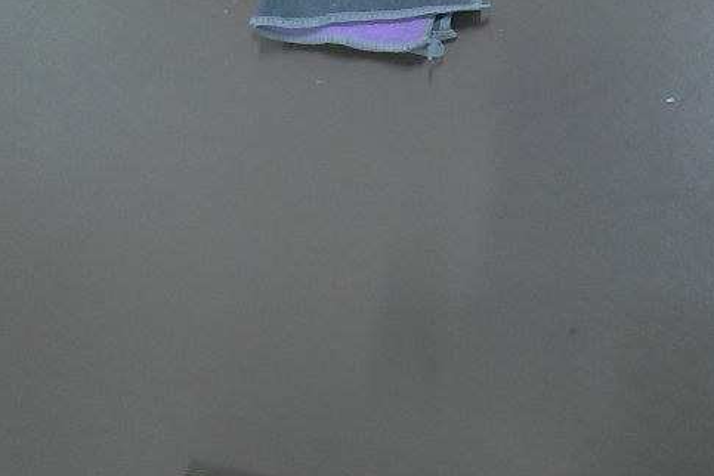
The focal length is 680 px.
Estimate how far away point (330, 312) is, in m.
0.358
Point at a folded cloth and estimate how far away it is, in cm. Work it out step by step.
Position in the image: (371, 6)
Edge pixels: (253, 16), (484, 16)
Size in the image = 484 - 253 = 231 px
Physical size ≈ 13.2 cm
Depth = focal length · physical size / size in the image = 680 · 13.2 / 231 = 38.9 cm
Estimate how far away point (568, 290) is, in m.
0.328
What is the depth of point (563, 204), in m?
0.337
